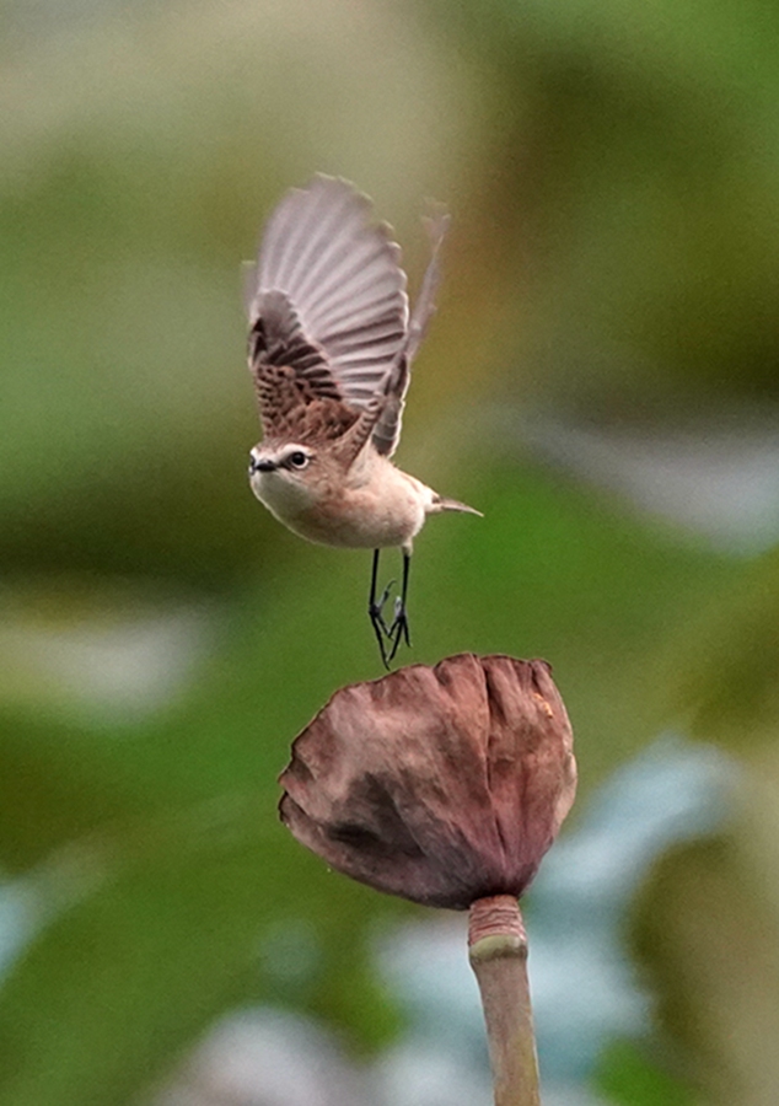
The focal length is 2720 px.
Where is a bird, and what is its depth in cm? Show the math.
Pixel: (340, 380)
Endpoints: (318, 173), (388, 667)
Size in the image = sqrt((388 - 318)^2 + (667 - 173)^2) = 499 px
Physical size: about 14.5 cm
Depth = focal length * physical size / size in the image = 2720 * 14.5 / 499 = 79.0 cm
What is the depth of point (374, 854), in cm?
62.4
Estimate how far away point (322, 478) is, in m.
0.773
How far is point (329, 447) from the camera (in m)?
0.784
